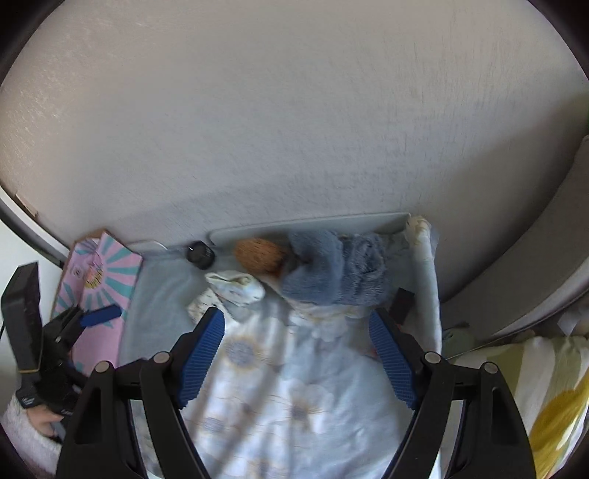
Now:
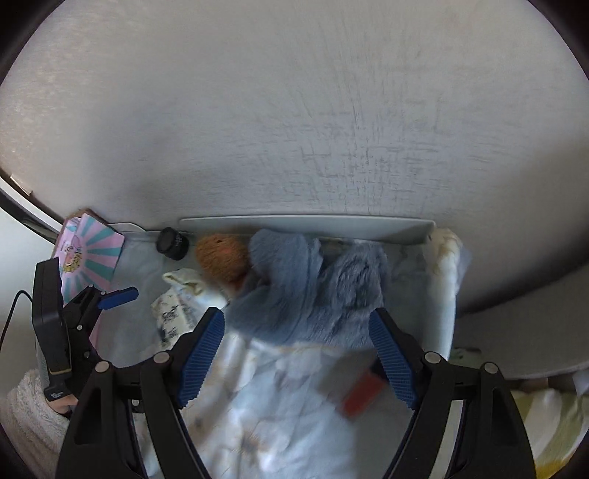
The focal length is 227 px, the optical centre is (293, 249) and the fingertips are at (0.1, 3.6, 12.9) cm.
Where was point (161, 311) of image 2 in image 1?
[200, 310]
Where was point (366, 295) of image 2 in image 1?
[374, 263]
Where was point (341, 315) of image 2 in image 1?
[360, 279]
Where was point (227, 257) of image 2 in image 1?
[268, 251]
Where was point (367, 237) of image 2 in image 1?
[364, 231]
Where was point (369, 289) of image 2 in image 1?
[375, 259]
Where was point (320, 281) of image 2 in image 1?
[344, 256]
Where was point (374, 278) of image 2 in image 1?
[376, 252]
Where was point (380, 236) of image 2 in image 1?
[373, 229]
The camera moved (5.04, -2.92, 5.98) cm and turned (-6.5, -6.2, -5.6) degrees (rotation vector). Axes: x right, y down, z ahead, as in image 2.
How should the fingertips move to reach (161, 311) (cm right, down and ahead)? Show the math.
Match in image 1: (200, 310)
Lens distortion: too large to triangulate
Estimated depth ≈ 19.5 cm
Right of the camera ≈ -13.3 cm
Down from the camera ≈ 6.2 cm
From the fingertips = (right, down, depth) − fingertips = (-13.3, 6.2, 19.5) − (0.1, 3.6, 12.9) = (-13.4, 2.6, 6.6) cm
Between the fingers? no
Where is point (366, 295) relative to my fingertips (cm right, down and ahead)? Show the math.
Match in image 1: (374, 263)
Lens distortion: small
With the camera's turn undone = (374, 263) rotated by (6.5, 6.2, 5.6) degrees = (402, 247)
Shift in y = 247 − 295 = -48 px
Pixels from centre = 247 − 249 = -2 px
Depth = (focal length × move down − pixels from centre × move ahead) / shift = (227 × (-2.92) − (-2) × 5.98) / (-48) = (-662.84 − (-11.96)) / (-48) = -650.88 / (-48) = 13.6 cm
Right of the camera ≈ 4.6 cm
Down from the camera ≈ 2.9 cm
From the fingertips = (right, down, depth) − fingertips = (4.6, 2.9, 13.6) − (0.1, 3.6, 12.9) = (4.5, -0.7, 0.7) cm
Between the fingers? maybe
